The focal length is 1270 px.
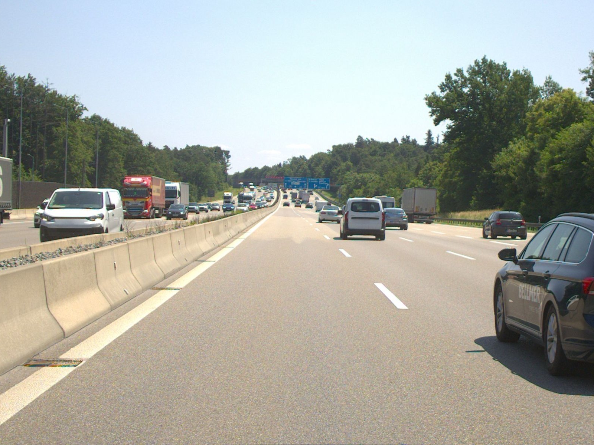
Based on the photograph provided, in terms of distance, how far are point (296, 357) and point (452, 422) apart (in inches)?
151

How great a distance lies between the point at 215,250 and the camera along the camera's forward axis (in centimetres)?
3560

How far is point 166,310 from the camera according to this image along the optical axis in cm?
1763

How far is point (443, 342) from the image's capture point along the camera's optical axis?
555 inches

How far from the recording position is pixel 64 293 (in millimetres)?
14196

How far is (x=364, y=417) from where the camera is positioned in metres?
9.16

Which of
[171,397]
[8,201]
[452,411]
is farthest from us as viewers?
[8,201]

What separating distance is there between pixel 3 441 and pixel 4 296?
3.50 meters

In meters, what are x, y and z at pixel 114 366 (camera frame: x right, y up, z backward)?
(-1.67, -1.32, -11.73)

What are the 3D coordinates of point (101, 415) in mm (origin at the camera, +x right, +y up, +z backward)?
(-1412, -1384, -9215)

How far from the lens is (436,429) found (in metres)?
8.70

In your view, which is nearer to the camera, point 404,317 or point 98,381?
point 98,381

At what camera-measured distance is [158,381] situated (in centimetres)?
1090

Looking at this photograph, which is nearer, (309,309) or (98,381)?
(98,381)

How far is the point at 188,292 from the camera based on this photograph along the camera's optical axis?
21.0m

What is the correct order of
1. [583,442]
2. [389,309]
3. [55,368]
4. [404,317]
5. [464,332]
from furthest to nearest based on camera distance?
1. [389,309]
2. [404,317]
3. [464,332]
4. [55,368]
5. [583,442]

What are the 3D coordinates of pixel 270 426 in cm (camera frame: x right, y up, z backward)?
(-18, -139, -870)

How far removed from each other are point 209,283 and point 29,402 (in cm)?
1382

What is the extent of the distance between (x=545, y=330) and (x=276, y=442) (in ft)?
14.7

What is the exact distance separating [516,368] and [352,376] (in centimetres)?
179

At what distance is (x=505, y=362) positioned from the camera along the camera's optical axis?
487 inches

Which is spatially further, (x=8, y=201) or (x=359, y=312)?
(x=8, y=201)

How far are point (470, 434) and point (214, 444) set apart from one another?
5.62ft
